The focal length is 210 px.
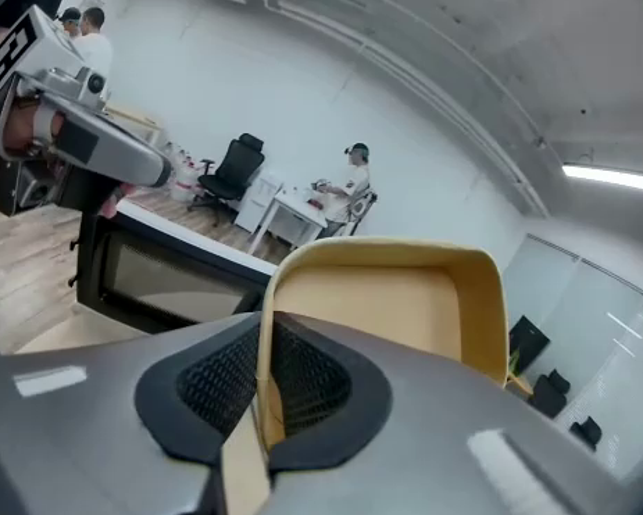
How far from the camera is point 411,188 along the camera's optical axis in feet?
9.467

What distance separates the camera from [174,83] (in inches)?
73.88

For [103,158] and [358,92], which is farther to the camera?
[358,92]

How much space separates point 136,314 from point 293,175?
2727 mm

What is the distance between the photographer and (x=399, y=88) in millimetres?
2338

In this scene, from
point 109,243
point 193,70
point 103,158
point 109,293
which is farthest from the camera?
point 193,70

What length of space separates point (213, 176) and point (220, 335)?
2861mm

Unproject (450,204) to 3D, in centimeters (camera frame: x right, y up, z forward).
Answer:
(200.5, 72.5, 302.0)

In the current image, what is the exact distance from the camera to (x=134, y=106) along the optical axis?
6.013 ft

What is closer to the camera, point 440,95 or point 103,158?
point 103,158

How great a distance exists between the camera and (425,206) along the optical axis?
299.9 cm

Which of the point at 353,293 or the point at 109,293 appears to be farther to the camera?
the point at 109,293

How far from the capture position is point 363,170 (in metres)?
2.699

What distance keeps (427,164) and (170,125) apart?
3842 millimetres

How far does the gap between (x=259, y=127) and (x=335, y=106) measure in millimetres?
1099

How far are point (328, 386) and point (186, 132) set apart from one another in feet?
11.152

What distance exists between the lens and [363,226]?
3.050 metres

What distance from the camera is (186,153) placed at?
7.595 feet

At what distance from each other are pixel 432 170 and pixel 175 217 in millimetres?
3516

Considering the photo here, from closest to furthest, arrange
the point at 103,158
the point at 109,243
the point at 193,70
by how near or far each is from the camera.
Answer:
1. the point at 103,158
2. the point at 109,243
3. the point at 193,70

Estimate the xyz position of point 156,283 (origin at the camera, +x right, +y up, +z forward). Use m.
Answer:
(-0.270, -0.056, 0.285)

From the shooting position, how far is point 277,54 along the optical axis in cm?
200.9

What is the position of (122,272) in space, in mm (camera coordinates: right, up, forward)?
(-320, -41, 253)
